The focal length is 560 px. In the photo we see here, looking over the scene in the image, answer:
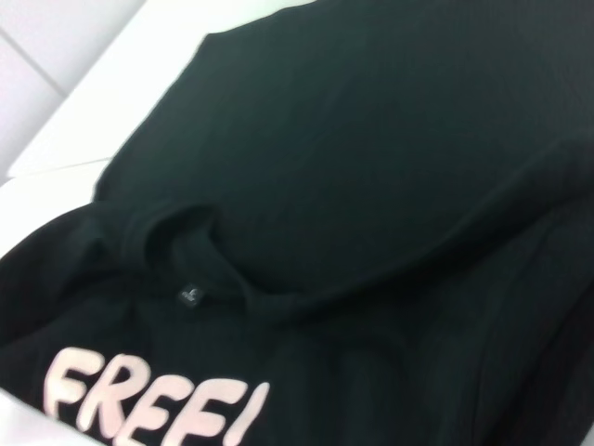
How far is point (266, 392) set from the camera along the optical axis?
0.952ft

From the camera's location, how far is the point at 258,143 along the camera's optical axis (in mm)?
470

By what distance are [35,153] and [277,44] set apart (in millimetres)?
411

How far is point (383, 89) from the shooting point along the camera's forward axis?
1.402ft

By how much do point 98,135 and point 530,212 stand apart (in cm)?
55.7

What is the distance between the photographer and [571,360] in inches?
9.41

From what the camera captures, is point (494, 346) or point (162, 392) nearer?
point (494, 346)

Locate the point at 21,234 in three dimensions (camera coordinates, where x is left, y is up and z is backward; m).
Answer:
(0.309, -0.011, -0.625)

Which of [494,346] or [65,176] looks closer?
[494,346]

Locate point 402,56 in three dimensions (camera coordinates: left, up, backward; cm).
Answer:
(-7.8, 13.2, -44.2)

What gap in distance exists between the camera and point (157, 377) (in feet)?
1.09

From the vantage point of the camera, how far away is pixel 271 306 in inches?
12.88

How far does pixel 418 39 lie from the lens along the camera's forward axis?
0.44m

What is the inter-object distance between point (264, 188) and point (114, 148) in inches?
11.39

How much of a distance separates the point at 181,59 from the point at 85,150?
163 mm

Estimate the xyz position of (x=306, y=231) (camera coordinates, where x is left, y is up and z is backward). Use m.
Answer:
(-0.003, -0.005, -0.369)

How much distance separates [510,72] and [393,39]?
125mm

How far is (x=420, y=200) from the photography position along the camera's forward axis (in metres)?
0.34

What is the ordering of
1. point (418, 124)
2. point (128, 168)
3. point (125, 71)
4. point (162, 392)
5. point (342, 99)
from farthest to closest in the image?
point (125, 71) → point (128, 168) → point (342, 99) → point (418, 124) → point (162, 392)

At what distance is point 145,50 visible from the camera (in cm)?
81.8

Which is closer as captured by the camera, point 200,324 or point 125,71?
point 200,324

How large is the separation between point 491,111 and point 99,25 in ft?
2.61

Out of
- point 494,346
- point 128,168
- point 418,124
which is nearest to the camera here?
point 494,346
